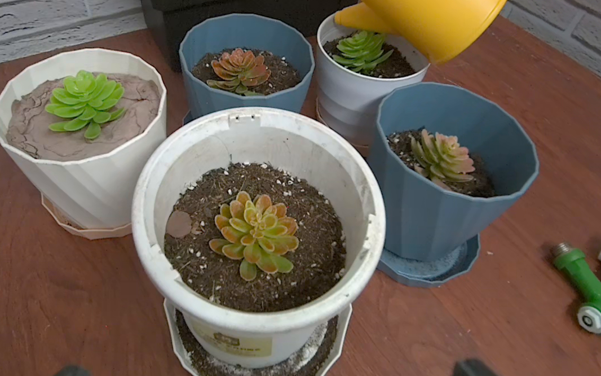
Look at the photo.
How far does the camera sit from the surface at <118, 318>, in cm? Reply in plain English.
The depth is 33.3cm.
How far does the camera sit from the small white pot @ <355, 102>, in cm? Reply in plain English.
The depth is 42.3cm.
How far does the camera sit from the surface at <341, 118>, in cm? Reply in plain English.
The depth is 45.1cm.
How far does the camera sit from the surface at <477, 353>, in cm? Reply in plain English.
The depth is 36.5cm.
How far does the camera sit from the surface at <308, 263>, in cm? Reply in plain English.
The depth is 28.1cm.
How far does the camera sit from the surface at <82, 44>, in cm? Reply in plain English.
The depth is 58.5cm.
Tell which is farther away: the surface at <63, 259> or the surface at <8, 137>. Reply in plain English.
The surface at <63, 259> is the farther one.
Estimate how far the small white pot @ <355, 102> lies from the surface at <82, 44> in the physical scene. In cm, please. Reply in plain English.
Roughly 46.7cm.
